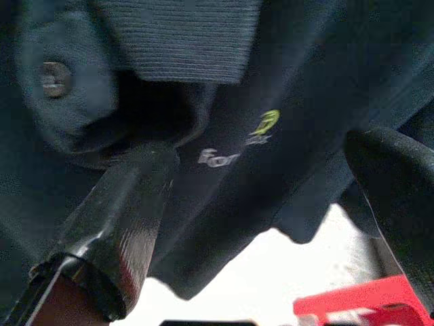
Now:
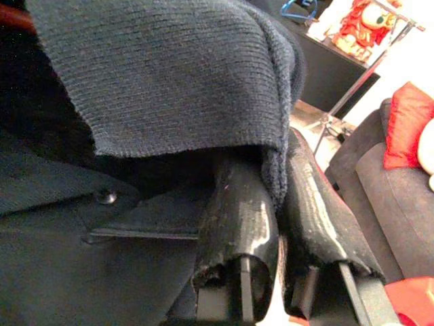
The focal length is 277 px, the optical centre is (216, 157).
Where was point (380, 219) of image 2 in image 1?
hidden
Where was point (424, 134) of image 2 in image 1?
out of view
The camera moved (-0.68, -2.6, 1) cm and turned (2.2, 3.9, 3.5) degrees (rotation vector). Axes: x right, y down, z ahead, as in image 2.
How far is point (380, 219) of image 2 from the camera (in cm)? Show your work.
Same point in image 1: hidden, so can't triangulate
Depth ≈ 95.1 cm
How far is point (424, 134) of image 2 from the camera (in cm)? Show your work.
Same point in image 1: out of view, so can't triangulate
Depth ≈ 98.0 cm
